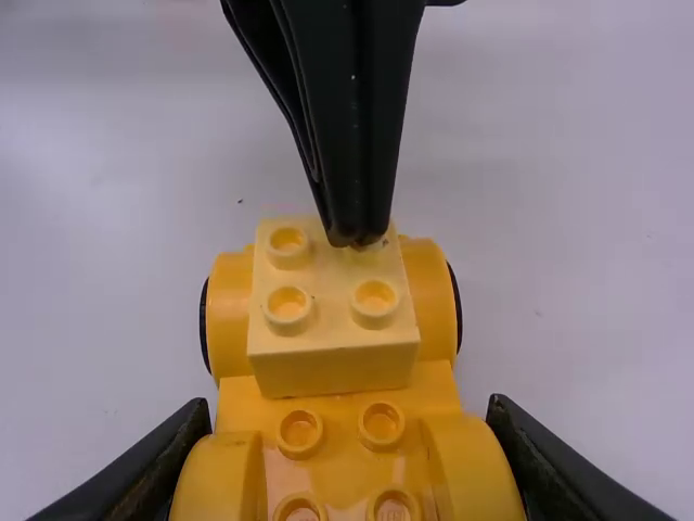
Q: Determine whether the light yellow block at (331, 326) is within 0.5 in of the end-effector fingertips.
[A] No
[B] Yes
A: A
